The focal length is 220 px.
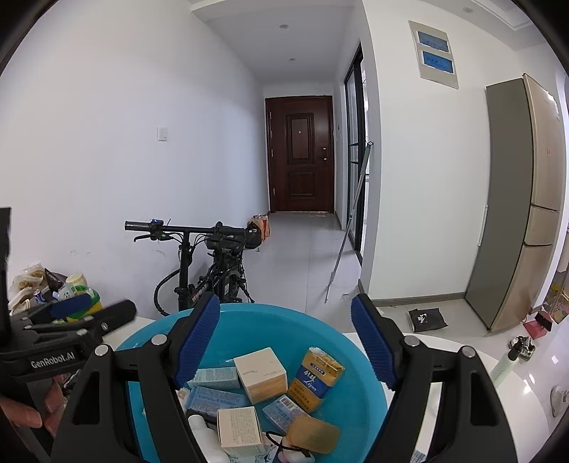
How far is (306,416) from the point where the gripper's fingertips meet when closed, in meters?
0.182

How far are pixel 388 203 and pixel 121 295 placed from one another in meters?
1.549

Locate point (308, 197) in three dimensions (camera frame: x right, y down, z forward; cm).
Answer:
(47.1, -75.2, 400.1)

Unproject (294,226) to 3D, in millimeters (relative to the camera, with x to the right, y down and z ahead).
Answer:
(173, -176, 3396)

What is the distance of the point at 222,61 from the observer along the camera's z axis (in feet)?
5.207

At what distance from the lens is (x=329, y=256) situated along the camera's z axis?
7.761ft

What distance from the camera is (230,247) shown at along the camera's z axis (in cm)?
138.7

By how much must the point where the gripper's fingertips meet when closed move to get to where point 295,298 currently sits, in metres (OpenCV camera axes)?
(0.093, 0.442, 1.568)

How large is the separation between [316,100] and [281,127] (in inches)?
32.11

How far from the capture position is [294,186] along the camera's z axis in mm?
3968

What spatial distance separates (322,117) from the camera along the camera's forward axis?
3.416m

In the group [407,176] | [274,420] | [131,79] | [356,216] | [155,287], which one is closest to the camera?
[274,420]

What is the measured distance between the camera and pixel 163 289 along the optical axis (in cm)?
111.8

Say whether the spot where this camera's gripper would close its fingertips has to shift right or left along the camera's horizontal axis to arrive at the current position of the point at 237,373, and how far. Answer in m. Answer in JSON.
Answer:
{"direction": "left", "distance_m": 0.070}

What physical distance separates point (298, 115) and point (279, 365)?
3.986 m

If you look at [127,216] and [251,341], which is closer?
[251,341]

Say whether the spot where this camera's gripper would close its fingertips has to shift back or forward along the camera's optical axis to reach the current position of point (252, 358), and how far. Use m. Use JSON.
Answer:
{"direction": "forward", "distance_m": 0.144}

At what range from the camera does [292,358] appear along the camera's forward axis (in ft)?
0.953

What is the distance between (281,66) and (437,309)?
3.428m

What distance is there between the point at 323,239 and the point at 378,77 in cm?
213.4

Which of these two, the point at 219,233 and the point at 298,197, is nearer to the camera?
the point at 219,233

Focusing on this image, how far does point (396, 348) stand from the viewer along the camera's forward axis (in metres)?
0.072

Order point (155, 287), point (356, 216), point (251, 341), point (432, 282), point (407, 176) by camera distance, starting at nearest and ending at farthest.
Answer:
point (251, 341)
point (155, 287)
point (407, 176)
point (432, 282)
point (356, 216)

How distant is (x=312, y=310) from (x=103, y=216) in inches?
56.78

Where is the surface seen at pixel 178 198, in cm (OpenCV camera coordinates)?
(-67.7, -25.3, 128.4)

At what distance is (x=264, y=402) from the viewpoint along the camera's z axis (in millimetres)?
248

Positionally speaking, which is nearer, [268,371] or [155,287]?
[268,371]
